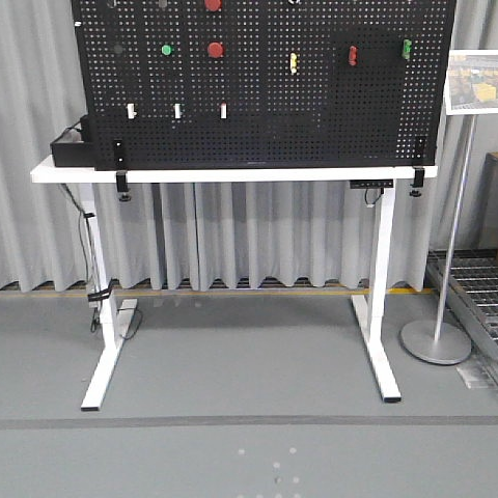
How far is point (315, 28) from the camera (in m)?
1.34
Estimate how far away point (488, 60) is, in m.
1.67
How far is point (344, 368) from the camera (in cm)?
196.7
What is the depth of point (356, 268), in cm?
245.7
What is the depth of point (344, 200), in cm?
230.3
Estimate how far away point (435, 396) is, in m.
1.84
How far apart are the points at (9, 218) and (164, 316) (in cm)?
87.5
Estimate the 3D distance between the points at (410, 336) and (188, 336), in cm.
94.3
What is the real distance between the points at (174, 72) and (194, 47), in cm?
9.0
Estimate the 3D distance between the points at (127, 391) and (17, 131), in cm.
123.8
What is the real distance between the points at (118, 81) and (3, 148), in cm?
105.9
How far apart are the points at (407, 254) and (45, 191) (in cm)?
171.1
